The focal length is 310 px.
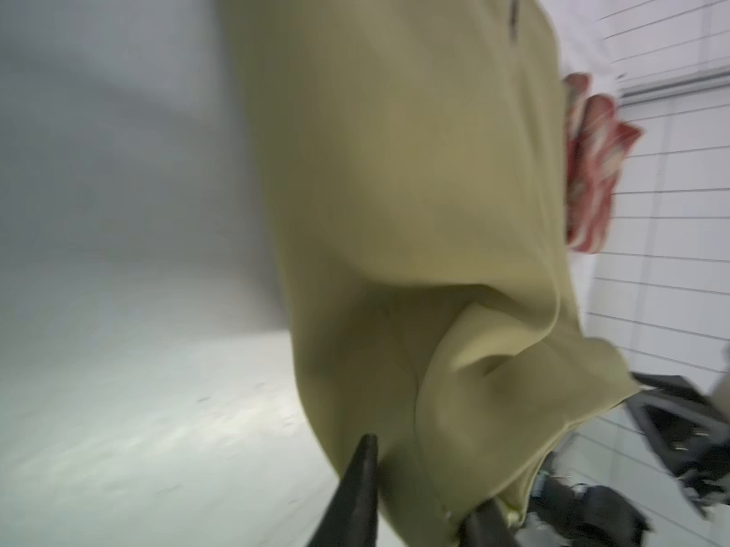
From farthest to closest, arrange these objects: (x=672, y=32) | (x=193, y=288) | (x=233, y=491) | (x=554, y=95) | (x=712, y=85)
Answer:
(x=712, y=85) > (x=672, y=32) > (x=554, y=95) > (x=233, y=491) > (x=193, y=288)

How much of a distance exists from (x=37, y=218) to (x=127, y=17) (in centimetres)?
7.2

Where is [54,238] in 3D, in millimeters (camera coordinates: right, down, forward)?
(-102, -11, 116)

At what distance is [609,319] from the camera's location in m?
0.666

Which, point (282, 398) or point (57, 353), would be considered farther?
point (282, 398)

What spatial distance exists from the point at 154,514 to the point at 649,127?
96.9cm

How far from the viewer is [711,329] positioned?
1.751 ft

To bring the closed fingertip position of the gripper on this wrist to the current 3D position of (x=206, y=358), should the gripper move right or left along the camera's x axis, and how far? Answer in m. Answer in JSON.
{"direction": "left", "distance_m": 0.083}

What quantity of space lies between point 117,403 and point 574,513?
56.3 centimetres

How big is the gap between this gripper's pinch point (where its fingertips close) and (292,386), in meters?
0.102

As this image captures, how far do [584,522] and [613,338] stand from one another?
0.427 meters

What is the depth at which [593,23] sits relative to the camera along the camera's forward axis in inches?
18.26

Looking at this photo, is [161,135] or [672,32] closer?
[161,135]

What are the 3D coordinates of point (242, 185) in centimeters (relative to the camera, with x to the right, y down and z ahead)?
(-5.5, -3.8, 15.1)

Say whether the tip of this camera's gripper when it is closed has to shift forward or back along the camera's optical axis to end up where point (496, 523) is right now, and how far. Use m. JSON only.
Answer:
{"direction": "back", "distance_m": 0.034}

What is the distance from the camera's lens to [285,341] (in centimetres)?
17.6

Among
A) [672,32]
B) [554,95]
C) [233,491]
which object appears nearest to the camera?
[233,491]

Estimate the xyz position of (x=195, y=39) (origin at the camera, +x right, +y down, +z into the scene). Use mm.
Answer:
(-67, -87, 132)

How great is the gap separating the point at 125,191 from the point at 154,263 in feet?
0.087

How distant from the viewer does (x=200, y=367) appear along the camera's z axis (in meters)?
0.150

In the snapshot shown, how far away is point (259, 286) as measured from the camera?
0.163 metres

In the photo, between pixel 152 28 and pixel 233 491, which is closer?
pixel 152 28

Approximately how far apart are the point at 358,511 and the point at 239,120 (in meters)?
0.147

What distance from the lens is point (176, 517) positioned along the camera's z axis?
151mm

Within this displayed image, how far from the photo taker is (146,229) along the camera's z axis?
0.131 m

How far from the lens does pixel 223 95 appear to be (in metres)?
0.140

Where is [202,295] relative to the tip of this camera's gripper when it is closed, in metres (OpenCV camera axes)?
(-0.083, -0.041, 0.052)
